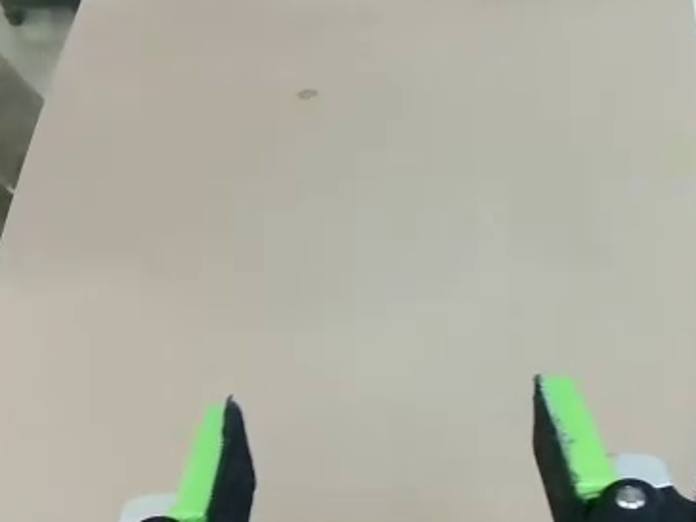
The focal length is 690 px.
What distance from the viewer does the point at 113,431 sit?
504 mm

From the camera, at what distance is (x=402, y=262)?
53.3 centimetres

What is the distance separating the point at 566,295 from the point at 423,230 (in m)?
0.124

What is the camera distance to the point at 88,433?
1.653ft

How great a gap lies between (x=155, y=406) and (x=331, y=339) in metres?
0.144

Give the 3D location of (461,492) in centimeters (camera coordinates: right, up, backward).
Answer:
(8.4, -17.1, -48.8)

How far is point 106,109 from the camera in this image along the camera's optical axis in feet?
1.882

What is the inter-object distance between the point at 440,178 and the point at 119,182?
26.6 centimetres

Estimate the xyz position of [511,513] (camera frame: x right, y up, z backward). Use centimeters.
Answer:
(12.1, -18.8, -48.2)

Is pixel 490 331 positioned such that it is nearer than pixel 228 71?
Yes

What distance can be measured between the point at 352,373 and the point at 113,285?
20.2cm

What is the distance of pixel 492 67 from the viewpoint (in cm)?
57.5

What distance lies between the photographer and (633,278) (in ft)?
1.722

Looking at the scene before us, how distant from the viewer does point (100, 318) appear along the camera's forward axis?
0.527 meters

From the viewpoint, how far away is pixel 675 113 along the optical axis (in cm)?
56.1

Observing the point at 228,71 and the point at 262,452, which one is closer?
the point at 262,452

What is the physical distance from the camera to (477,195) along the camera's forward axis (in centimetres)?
54.5

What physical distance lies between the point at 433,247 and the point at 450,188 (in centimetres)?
5.1

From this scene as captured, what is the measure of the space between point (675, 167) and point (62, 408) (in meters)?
0.546

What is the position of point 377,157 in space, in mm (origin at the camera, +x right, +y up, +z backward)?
(24, 83, -556)

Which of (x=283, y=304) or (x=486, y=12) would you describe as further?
(x=486, y=12)
